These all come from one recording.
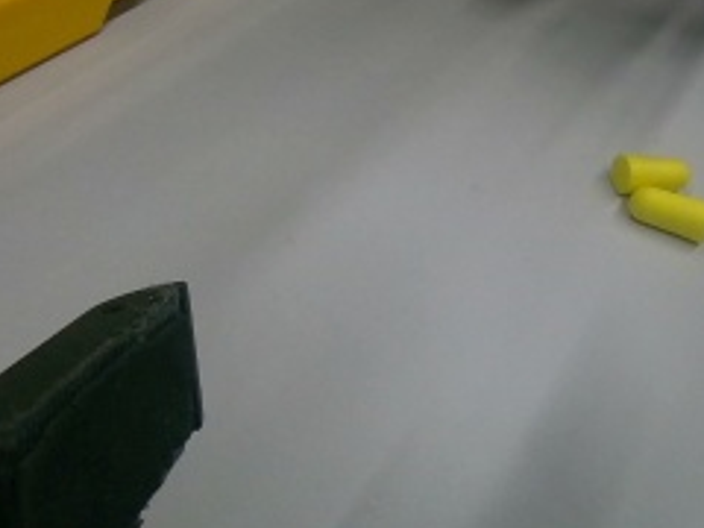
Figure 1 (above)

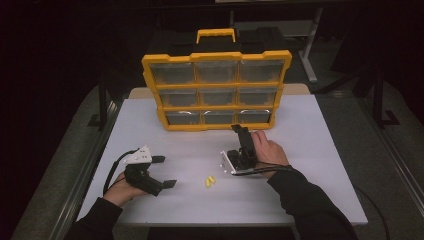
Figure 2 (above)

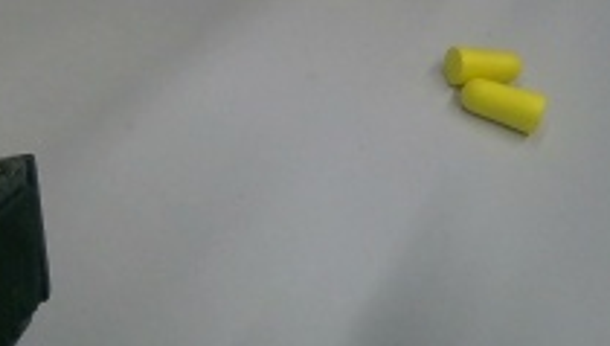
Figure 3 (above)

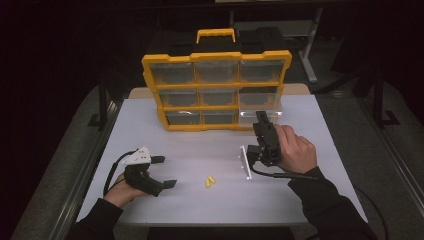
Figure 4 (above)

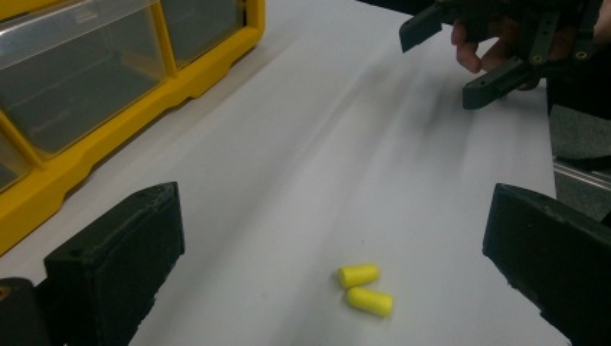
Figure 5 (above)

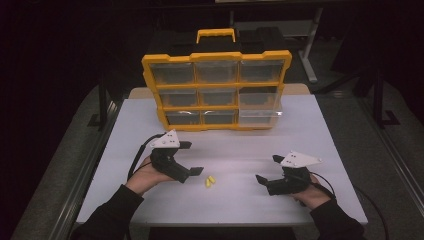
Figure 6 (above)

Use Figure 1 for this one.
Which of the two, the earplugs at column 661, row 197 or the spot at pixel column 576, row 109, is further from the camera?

the spot at pixel column 576, row 109

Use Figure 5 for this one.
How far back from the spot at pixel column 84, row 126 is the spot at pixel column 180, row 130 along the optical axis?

5 cm

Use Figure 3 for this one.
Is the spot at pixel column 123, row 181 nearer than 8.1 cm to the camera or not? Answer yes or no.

no

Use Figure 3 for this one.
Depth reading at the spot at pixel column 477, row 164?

19 cm

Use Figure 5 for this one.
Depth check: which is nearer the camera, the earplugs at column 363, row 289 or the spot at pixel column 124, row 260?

the spot at pixel column 124, row 260

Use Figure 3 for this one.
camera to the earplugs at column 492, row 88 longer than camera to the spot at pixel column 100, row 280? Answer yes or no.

yes

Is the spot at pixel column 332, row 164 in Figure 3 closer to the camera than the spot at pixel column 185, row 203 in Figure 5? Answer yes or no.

yes

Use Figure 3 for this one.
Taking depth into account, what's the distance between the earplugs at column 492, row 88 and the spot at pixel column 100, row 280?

13 cm

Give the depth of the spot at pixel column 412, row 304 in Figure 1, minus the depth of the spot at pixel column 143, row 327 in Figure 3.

2 cm

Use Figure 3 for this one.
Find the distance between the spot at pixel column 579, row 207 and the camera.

19 cm

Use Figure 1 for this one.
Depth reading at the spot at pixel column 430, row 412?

15 cm

